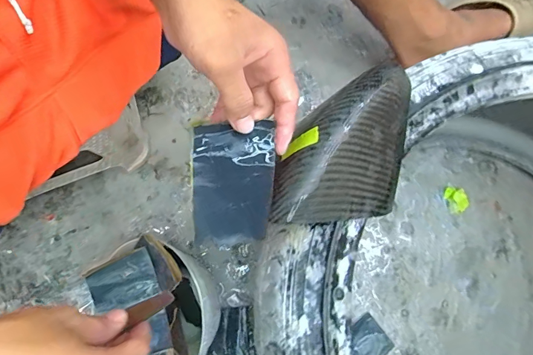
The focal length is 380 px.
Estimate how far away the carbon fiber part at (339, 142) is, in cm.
35.1
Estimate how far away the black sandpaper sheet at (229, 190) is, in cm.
32.9
